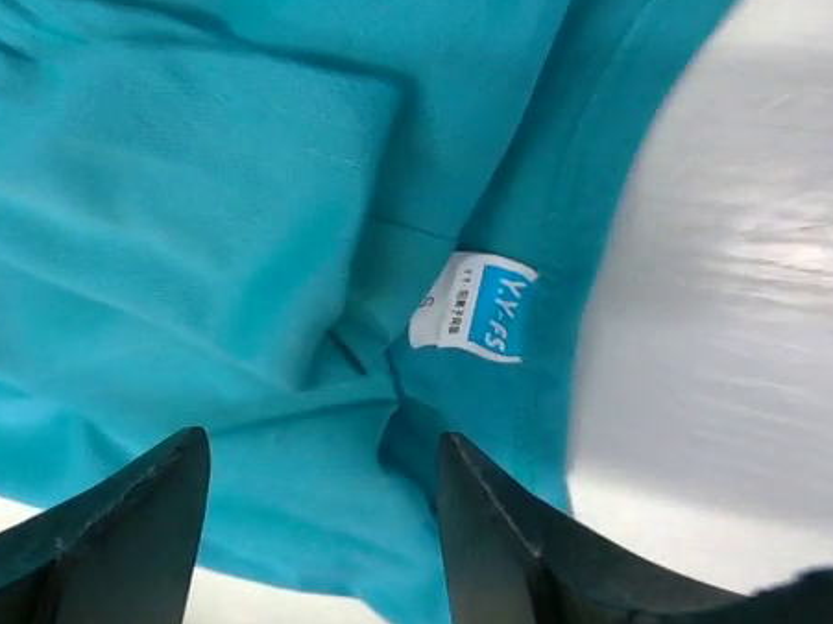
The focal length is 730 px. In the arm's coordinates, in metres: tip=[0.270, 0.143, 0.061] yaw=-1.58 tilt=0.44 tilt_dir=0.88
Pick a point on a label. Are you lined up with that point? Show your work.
Label: pixel (475, 309)
Spot straight below the gripper: (375, 353)
Error right in the picture ≈ 0.022 m
Error up in the picture ≈ 0.014 m
Picture right, in the arm's axes = (cos(yaw), sin(yaw)) = (cos(-1.58), sin(-1.58)) = (-0.009, -1.000)
Picture up, in the arm's axes = (-sin(yaw), cos(yaw)) = (1.000, -0.009)
Move = error right * picture right + error up * picture up = 0.022 * (-0.009, -1.000) + 0.014 * (1.000, -0.009) = (0.014, -0.022) m
New position = tip + move = (0.270, 0.143) + (0.014, -0.022) = (0.284, 0.121) m
Length of the move = sqrt(0.014^2 + (-0.022)^2) = 0.026 m
Lined up (within 0.02 m)? 0.026 >= 0.02, so no
